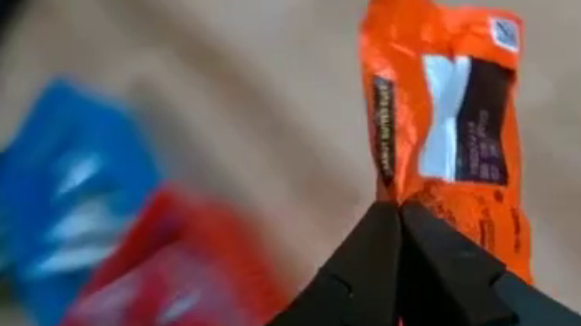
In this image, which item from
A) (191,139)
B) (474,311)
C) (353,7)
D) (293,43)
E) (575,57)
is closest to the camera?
(474,311)

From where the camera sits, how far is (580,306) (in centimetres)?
22.1

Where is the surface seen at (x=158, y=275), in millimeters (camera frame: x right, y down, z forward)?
(-74, 63, 318)

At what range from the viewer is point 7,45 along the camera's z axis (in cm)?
57.9

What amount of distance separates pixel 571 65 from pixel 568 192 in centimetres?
5.8

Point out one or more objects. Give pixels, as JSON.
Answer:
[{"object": "orange candy packet", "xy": [449, 133]}]

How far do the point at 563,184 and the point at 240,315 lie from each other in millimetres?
173

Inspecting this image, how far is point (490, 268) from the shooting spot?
73 mm

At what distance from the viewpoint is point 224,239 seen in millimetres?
314

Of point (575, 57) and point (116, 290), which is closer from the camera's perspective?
point (575, 57)

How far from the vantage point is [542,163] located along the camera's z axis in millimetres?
236

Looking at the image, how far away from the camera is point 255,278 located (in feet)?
0.998

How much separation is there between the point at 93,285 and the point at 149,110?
0.451ft

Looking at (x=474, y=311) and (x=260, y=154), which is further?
(x=260, y=154)

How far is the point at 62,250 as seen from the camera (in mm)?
396

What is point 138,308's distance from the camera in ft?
1.066

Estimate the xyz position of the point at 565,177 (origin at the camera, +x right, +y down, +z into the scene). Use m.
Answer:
(0.123, 0.007, 0.229)

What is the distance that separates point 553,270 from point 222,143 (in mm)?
222
